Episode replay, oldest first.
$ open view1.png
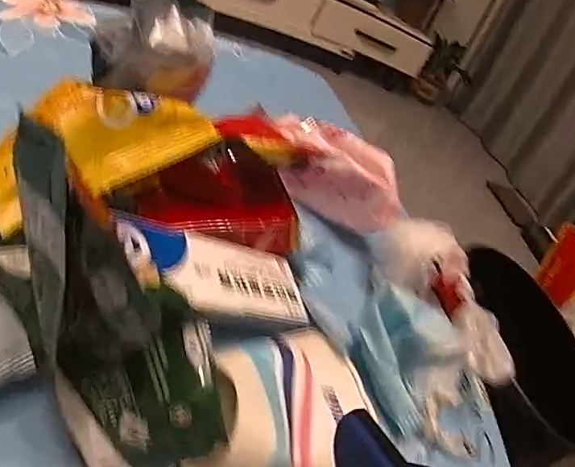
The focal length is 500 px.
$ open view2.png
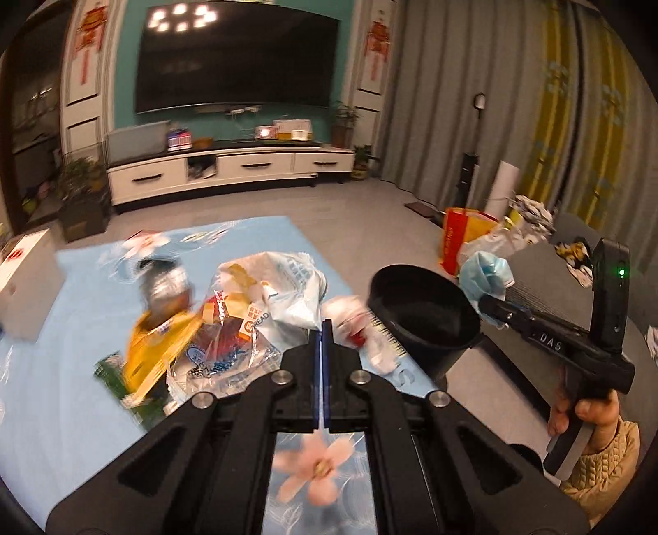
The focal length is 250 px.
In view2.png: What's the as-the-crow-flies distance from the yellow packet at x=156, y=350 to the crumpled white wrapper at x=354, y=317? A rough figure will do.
approx. 23 centimeters
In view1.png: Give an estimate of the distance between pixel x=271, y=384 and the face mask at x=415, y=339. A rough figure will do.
approx. 11 centimeters
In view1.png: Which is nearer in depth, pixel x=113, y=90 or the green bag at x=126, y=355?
the green bag at x=126, y=355
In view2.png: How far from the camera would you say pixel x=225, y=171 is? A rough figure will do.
approx. 169 centimeters
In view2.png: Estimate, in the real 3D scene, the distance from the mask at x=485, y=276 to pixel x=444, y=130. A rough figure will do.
approx. 224 centimeters
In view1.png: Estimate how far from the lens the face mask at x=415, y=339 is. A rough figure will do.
approx. 27 centimeters
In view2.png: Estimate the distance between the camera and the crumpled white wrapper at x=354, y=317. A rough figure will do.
approx. 31 centimeters
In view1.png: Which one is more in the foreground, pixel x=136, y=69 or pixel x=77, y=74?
pixel x=136, y=69
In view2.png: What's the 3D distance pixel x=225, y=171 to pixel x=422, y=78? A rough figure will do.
approx. 201 centimeters
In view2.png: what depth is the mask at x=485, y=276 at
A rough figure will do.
approx. 20 centimeters
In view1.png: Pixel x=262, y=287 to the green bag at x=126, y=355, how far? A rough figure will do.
approx. 11 centimeters
